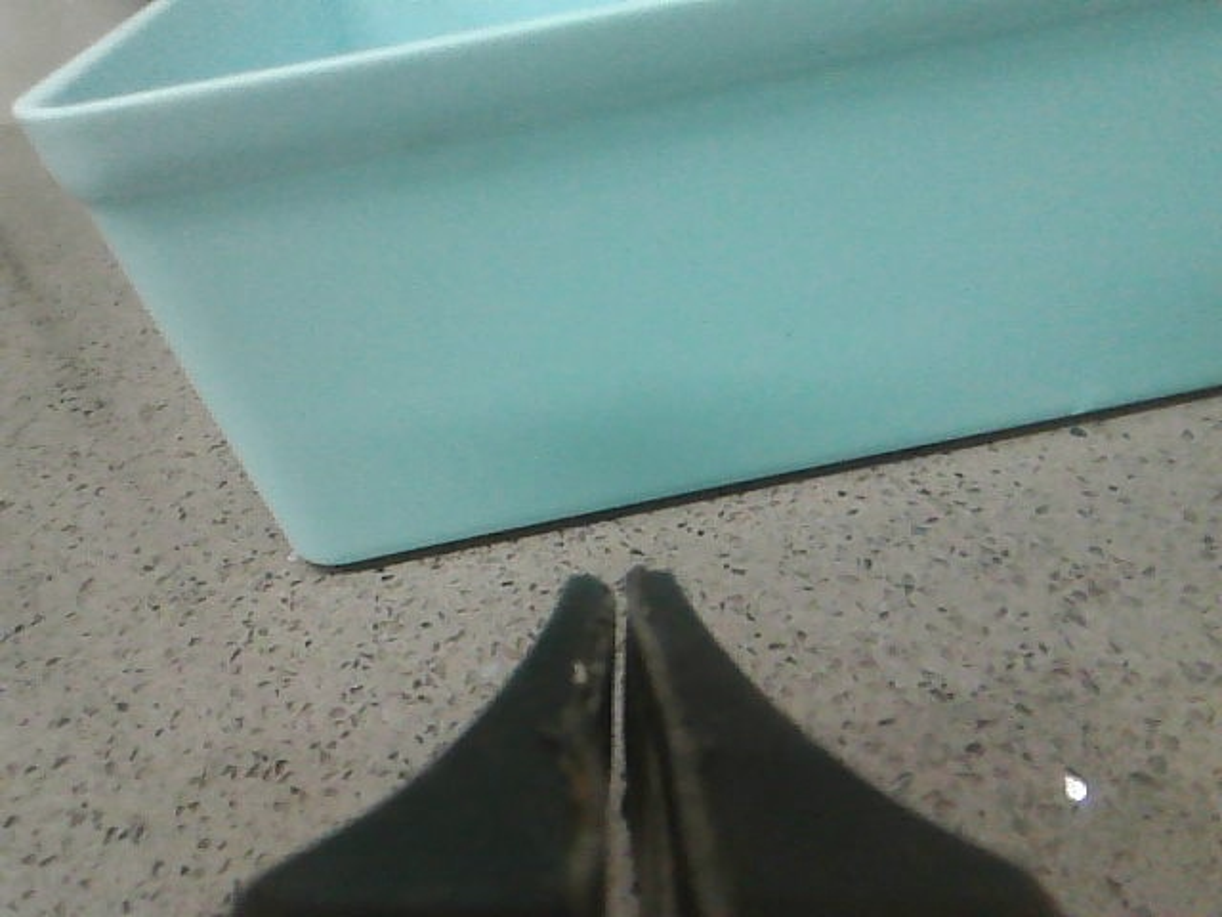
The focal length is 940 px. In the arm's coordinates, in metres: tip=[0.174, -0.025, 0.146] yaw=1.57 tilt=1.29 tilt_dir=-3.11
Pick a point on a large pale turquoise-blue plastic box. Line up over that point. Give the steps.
Large pale turquoise-blue plastic box: at (485, 266)
Where the gripper would land: (630, 861)
Gap right in the image: about -0.019 m
Gap up in the image: about 0.067 m
Image right, in the arm's axes = (cos(yaw), sin(yaw)) = (cos(1.57), sin(1.57)) = (0.001, 1.000)
Image up, in the arm's axes = (-sin(yaw), cos(yaw)) = (-1.000, 0.001)
Move = gap right * image right + gap up * image up = -0.019 * (0.001, 1.000) + 0.067 * (-1.000, 0.001) = (-0.067, -0.019) m
Target = tip + move = (0.174, -0.025) + (-0.067, -0.019) = (0.107, -0.044) m
Length of the move = sqrt((-0.067)^2 + (-0.019)^2) = 0.070 m
Already lined up (within 0.02 m)? 0.070 >= 0.02, so no
